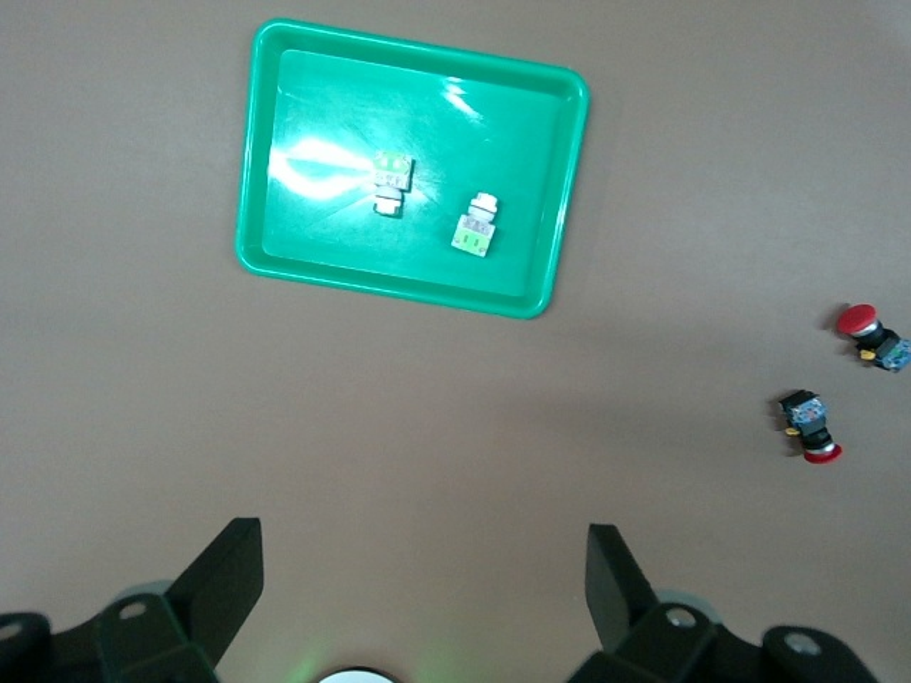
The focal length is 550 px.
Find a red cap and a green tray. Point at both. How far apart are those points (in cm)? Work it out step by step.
Red cap: at (859, 316), depth ≈ 58.7 cm
Green tray: at (486, 124), depth ≈ 57.2 cm
Offset in the image plane ≈ 44.8 cm
Depth offset = 58.7 − 57.2 = 1.5 cm
Total distance = √(offset in the image plane² + depth offset²) = √(44.8² + 1.5²) = 44.8 cm
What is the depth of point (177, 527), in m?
0.67
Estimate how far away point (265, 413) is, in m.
0.64
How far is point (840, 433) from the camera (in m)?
0.64
